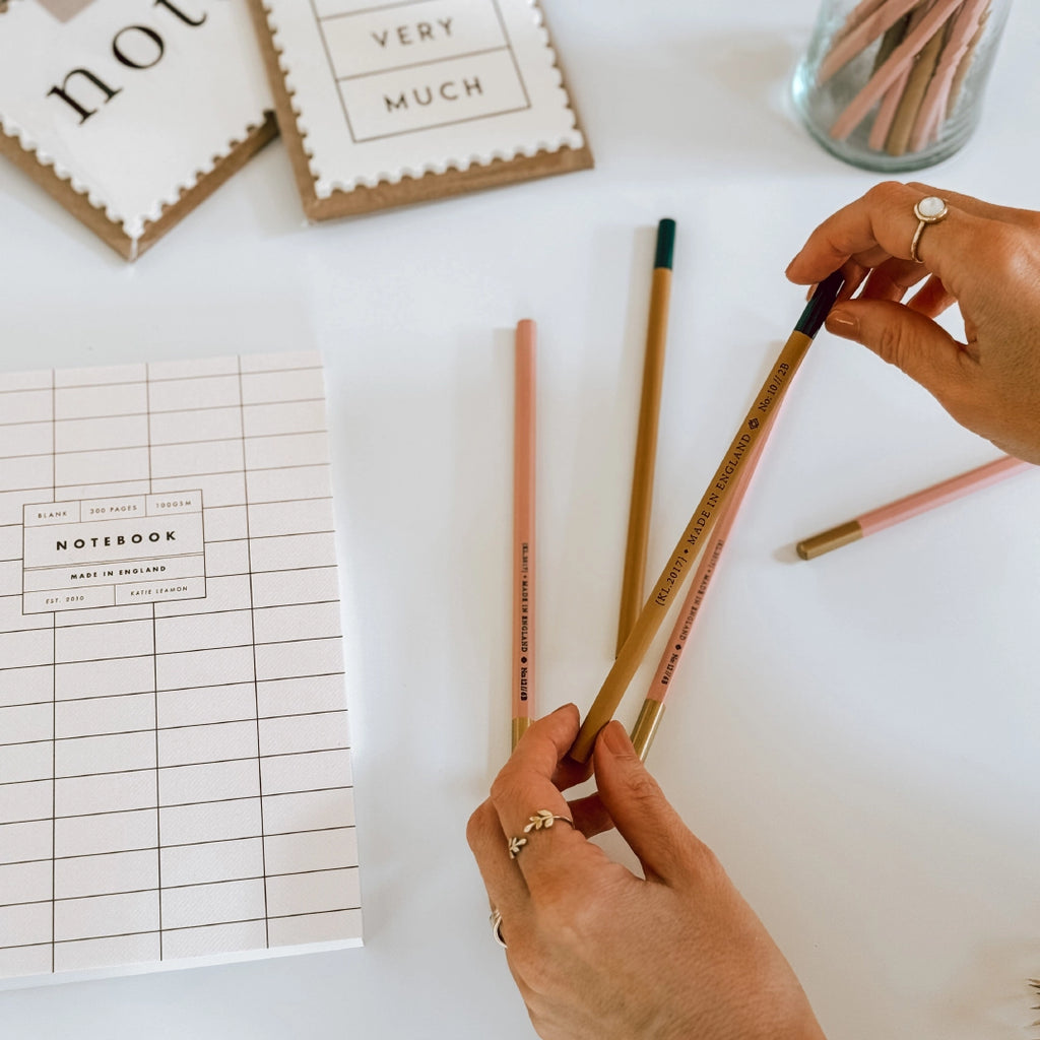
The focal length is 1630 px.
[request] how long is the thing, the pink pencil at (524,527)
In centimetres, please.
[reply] 15.4 centimetres
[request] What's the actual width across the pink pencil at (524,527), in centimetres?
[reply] 0.7 centimetres
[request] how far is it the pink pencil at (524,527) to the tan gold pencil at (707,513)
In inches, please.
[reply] 3.1 inches
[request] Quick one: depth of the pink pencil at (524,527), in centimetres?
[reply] 58.9 centimetres
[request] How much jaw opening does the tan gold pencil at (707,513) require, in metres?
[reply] 0.007 metres
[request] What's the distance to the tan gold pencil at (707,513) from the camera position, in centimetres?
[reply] 53.8 centimetres
